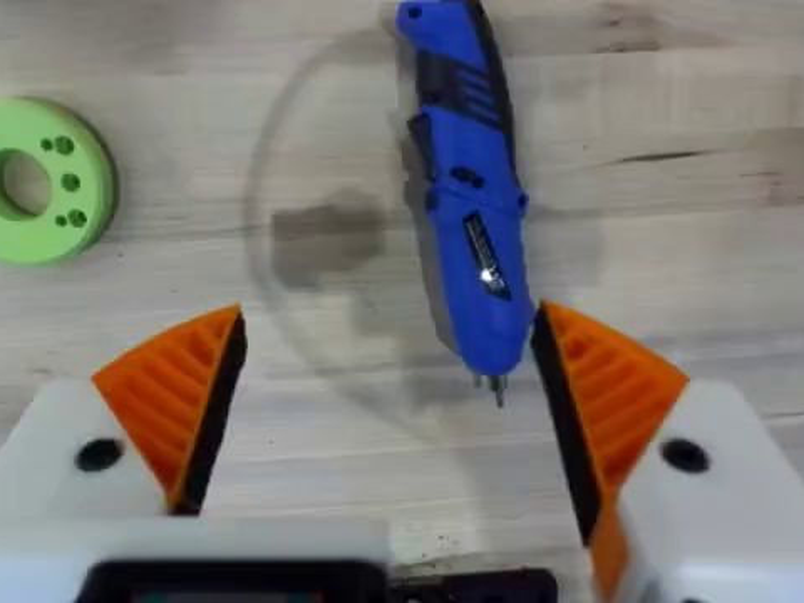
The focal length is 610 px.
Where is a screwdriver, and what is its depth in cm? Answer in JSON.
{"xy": [466, 252], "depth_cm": 32.3}
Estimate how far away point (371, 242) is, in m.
0.362
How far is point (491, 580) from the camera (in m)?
0.419
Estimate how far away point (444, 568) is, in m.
0.424
